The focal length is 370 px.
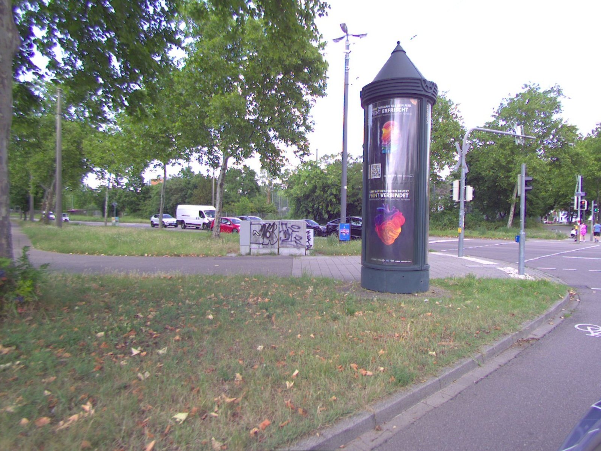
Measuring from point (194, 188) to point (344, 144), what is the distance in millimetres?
60539

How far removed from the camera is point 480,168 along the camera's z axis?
3800cm

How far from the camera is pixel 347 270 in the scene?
11.7 meters

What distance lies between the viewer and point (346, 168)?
19715 millimetres

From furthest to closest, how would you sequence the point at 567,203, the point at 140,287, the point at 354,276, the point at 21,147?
the point at 567,203 → the point at 21,147 → the point at 354,276 → the point at 140,287

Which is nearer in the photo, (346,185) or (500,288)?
(500,288)

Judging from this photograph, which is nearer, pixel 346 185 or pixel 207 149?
pixel 346 185

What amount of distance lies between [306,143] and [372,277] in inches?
491

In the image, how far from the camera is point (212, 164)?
1001 inches

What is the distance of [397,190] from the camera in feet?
25.6

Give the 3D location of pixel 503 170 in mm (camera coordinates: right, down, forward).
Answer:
(20479, -5373, 37313)

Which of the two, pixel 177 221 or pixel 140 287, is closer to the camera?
pixel 140 287

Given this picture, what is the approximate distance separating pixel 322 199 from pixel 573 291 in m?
38.6

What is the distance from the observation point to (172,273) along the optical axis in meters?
9.69

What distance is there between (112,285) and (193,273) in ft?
11.1

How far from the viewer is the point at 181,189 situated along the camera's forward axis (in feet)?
259

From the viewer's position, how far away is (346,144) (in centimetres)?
1965

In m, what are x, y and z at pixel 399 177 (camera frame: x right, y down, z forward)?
(2.08, -0.96, 7.78)

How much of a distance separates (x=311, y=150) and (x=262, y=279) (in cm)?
1105

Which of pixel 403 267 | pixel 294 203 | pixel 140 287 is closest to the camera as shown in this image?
pixel 140 287

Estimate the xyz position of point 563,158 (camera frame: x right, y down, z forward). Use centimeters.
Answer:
(2527, -624, 3549)

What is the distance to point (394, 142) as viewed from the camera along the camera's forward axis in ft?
25.7

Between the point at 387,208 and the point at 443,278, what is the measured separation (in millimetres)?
2993
